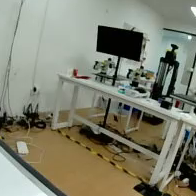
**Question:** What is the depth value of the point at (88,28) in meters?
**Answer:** 3.54

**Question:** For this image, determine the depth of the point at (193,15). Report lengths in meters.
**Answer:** 4.47

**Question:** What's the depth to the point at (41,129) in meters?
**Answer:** 2.68

